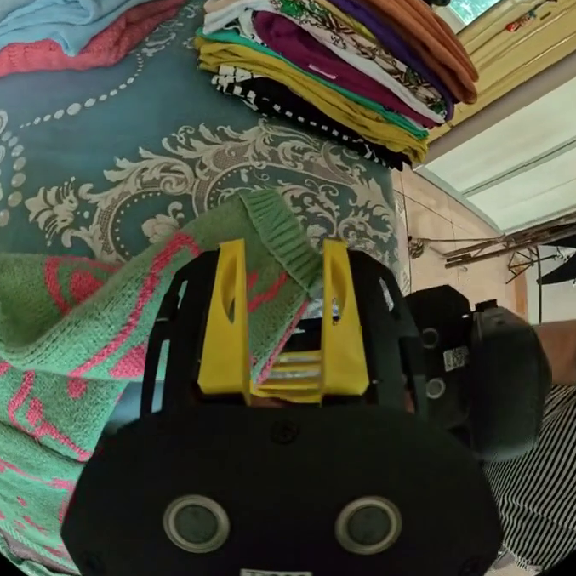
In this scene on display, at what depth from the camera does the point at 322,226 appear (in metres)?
0.308

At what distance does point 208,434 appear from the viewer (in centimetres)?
5.1

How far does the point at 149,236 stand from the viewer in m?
0.221

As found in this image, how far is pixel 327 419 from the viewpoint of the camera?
0.055m

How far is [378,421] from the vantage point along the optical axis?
54 mm

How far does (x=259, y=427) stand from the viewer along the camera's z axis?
0.053 metres

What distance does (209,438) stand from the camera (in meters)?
0.050

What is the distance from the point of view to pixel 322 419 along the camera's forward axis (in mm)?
55
